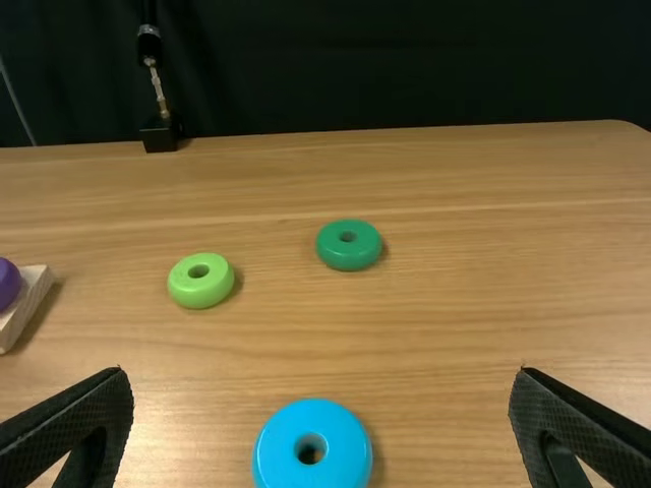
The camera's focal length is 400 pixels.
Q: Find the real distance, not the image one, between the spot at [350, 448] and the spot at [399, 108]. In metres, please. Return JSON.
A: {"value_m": 0.606}
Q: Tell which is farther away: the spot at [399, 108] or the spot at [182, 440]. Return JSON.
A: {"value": "spot at [399, 108]"}
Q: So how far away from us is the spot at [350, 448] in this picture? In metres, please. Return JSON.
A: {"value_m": 0.203}
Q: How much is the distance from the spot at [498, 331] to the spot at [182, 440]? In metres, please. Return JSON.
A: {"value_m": 0.224}
